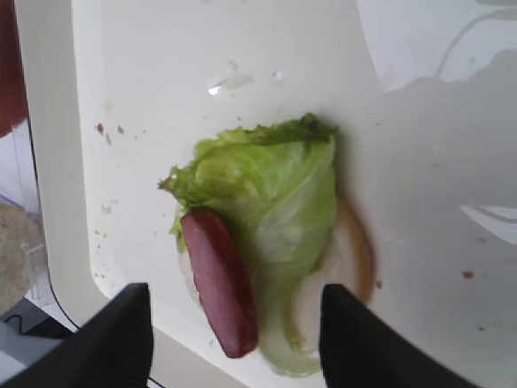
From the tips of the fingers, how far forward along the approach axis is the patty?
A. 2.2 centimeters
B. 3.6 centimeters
B
